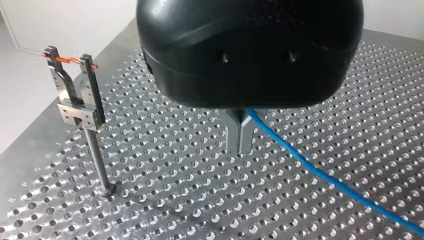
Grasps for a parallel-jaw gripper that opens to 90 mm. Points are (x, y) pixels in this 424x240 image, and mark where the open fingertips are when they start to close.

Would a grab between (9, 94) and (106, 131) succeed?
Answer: No

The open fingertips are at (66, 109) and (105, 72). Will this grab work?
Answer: Yes

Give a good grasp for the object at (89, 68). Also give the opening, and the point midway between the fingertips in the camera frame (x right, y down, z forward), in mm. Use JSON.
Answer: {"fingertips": [[32, 76], [128, 104]], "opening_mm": 81, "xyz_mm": [-102, -30, 229]}

